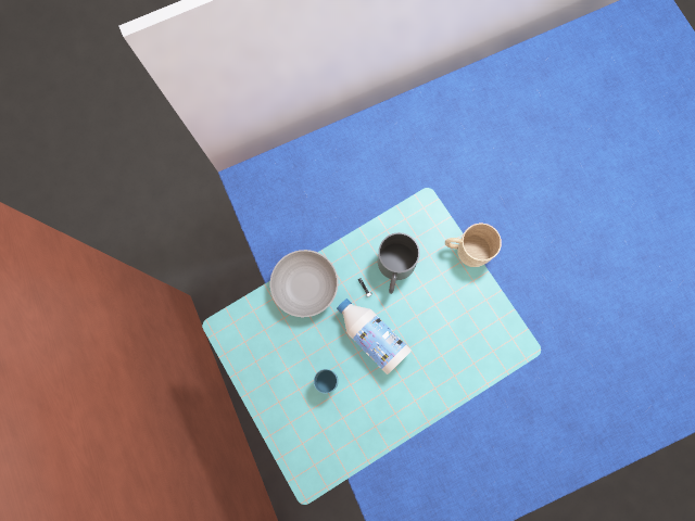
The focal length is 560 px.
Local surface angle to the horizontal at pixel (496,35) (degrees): 90
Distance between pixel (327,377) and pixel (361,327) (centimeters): 13.1
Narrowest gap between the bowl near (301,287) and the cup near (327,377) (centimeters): 10.6
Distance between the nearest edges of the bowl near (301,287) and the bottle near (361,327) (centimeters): 1.5
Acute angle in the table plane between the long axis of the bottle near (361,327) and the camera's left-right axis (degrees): 46
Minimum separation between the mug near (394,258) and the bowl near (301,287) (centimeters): 8.7
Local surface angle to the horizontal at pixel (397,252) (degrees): 0
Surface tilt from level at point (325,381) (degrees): 1
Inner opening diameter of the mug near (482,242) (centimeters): 7.1
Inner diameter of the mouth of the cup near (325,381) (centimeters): 4.3
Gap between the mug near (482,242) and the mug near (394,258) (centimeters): 5.8
